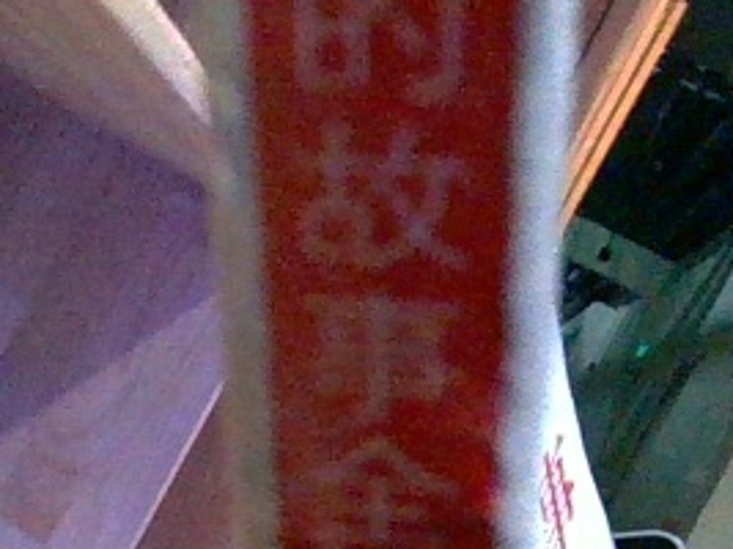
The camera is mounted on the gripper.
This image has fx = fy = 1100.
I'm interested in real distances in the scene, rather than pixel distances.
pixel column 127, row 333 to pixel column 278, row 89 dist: 0.69 m
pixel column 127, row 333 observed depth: 0.72 m
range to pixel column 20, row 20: 0.44 m
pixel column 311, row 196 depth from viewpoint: 0.05 m
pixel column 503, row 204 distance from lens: 0.05 m
